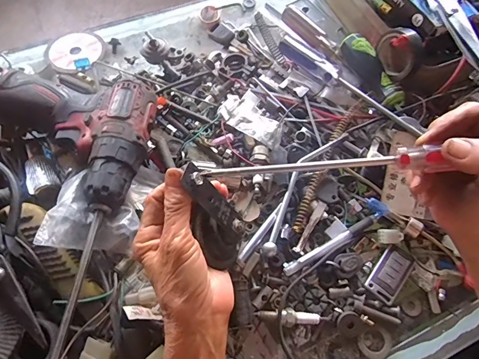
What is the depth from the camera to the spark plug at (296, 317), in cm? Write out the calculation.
Edges: (254, 314), (328, 319)
Physical size across the line of sight ≈ 7.2 cm
Size in pixels = sqrt((328 - 254)^2 + (319 - 314)^2) = 74 px
Focal length ≈ 360 px
Distance = focal length * physical size / size in pixels = 360 * 7.2 / 74 = 35.0 cm
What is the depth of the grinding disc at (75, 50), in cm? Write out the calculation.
Edges: (45, 52), (104, 52)
Physical size across the line of sight ≈ 7.8 cm
Size in pixels = 104 - 45 = 59 px
Distance = focal length * physical size / size in pixels = 360 * 7.8 / 59 = 47.6 cm
